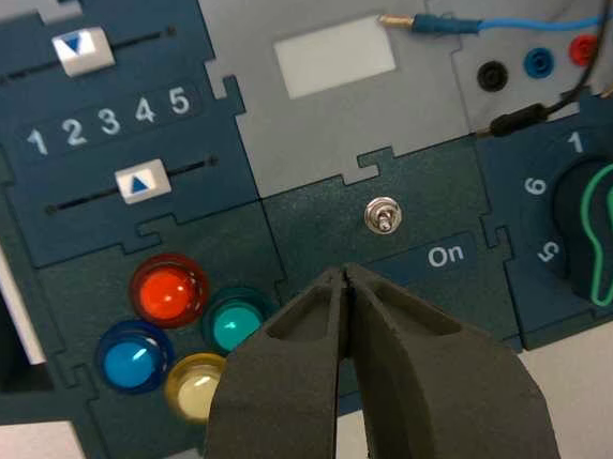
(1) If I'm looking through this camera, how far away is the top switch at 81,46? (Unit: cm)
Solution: 17.4 cm.
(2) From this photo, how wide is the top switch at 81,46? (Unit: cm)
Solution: 1.9 cm.
